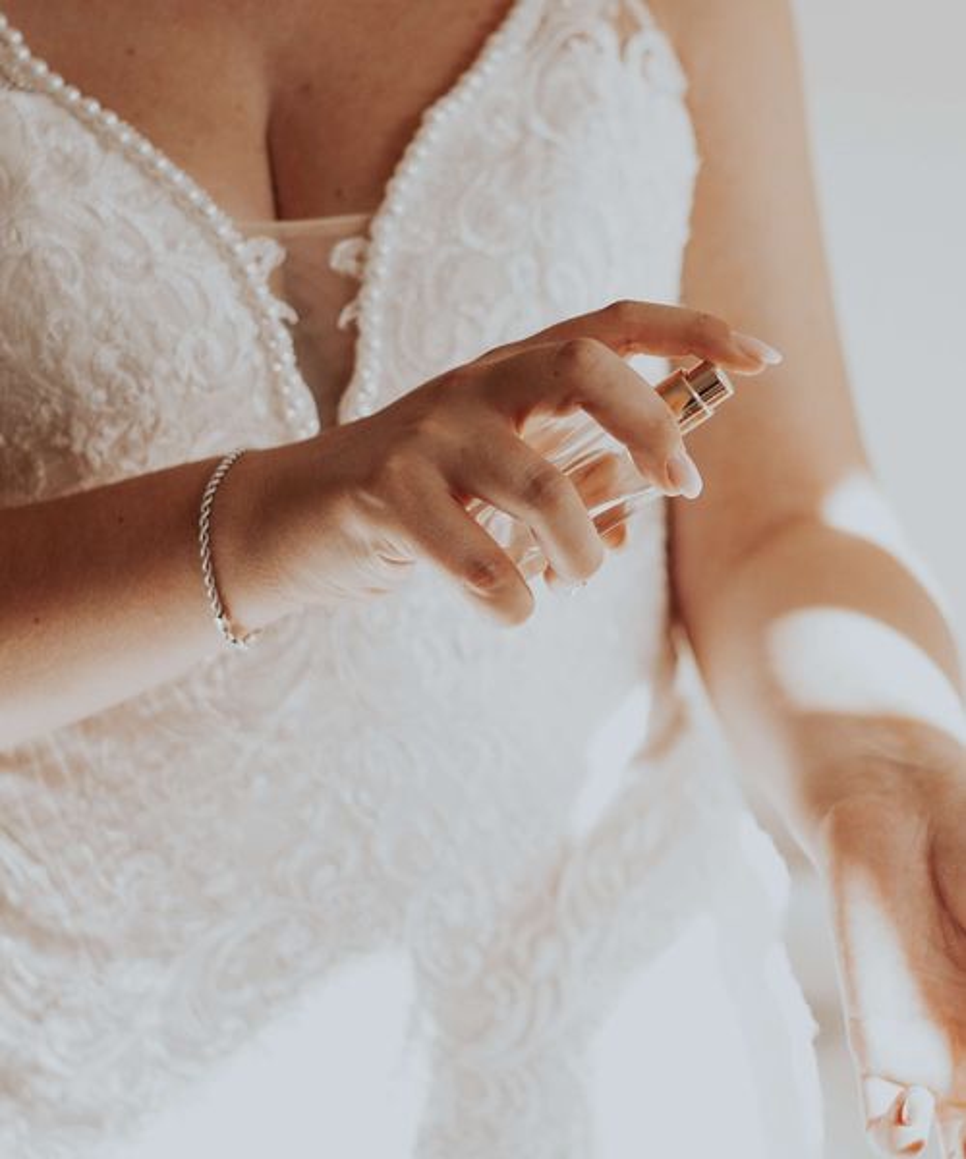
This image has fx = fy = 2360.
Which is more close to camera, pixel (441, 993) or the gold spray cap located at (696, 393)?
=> the gold spray cap located at (696, 393)
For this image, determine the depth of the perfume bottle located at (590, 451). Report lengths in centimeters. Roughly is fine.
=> 73 cm
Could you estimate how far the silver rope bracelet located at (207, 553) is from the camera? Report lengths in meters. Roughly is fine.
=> 0.77 m
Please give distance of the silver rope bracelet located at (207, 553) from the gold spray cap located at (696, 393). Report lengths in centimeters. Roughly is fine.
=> 17 cm
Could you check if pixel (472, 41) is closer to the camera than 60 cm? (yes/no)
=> no
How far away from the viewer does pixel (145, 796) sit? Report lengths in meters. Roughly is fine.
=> 0.89 m
